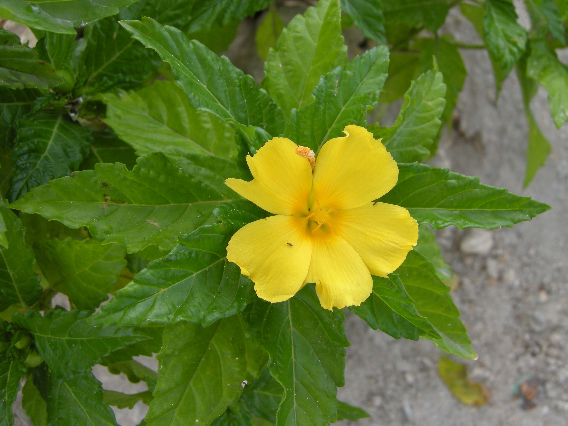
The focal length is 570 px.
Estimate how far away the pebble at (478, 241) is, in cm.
43.2
